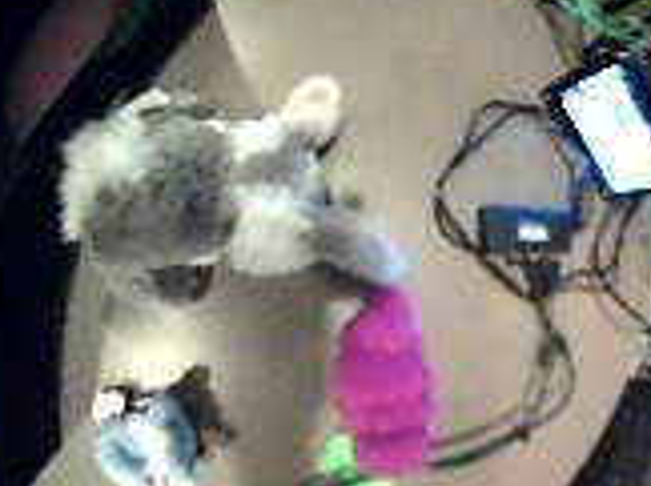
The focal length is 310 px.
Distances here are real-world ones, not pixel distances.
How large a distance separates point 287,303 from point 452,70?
0.744 feet

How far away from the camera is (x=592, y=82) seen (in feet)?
0.53

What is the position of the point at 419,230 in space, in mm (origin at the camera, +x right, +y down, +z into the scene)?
(69, -10, 222)

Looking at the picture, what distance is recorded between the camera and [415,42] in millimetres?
228

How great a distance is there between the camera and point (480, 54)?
231mm

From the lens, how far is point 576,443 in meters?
0.21

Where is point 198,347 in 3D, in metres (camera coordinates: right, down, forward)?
(-0.093, 0.068, 0.210)

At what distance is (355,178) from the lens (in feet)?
0.72

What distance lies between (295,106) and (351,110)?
45 millimetres

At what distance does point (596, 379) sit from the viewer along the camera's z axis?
0.22m

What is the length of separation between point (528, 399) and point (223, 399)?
273mm

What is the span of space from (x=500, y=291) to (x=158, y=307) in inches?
10.44

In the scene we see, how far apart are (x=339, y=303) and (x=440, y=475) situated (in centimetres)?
18.7

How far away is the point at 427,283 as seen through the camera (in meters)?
0.22

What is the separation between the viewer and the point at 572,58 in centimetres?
23.5

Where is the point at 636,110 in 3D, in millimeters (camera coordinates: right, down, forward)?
(205, -115, 136)

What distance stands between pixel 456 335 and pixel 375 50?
0.24 meters

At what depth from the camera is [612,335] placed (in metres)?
0.22
